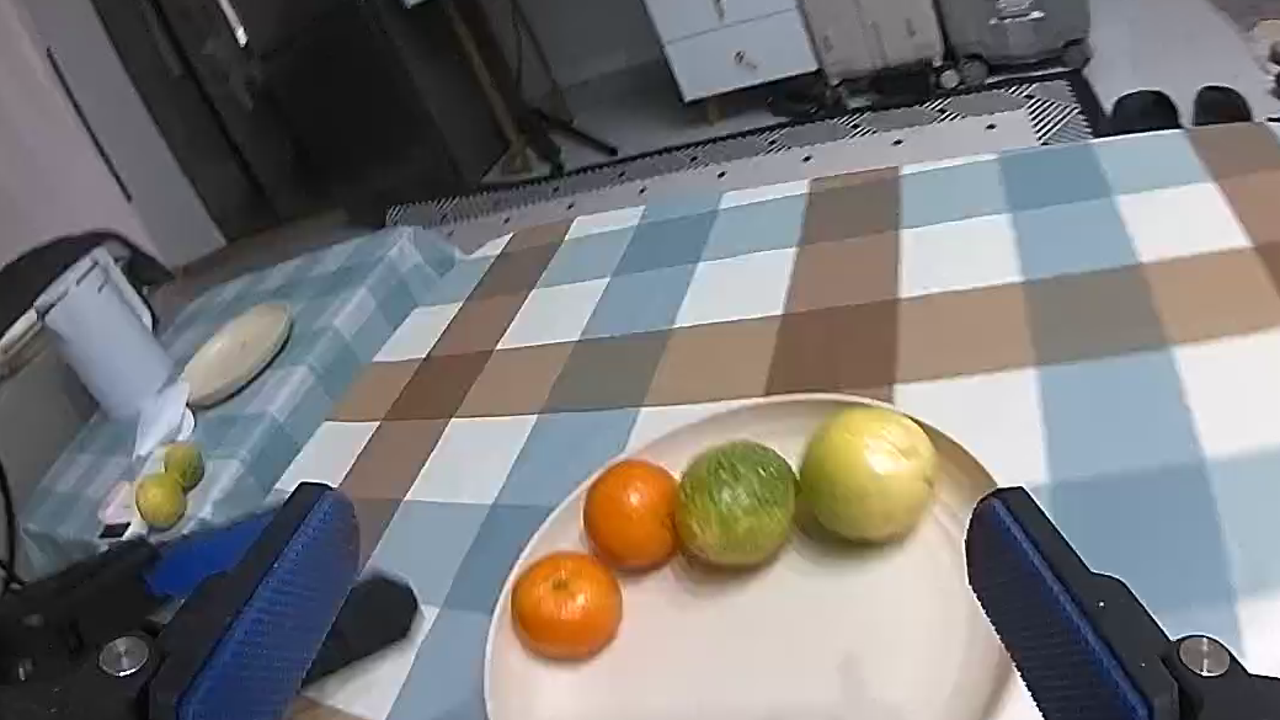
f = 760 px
Prompt: Is the breadth of the green fruit at pixel x=736, y=504 smaller than 3 centimetres?
1. No 2. Yes
Response: 1

Prompt: Tell me the distance between the camera and the yellow fruit at pixel x=869, y=473.
1. 88.0 centimetres 2. 12.9 centimetres 3. 24.4 centimetres 4. 46.3 centimetres
Response: 3

Prompt: Camera-wise, the white kettle at pixel x=106, y=350 or the oranges at pixel x=568, y=604, which is closer?
1. the oranges 2. the white kettle
Response: 1

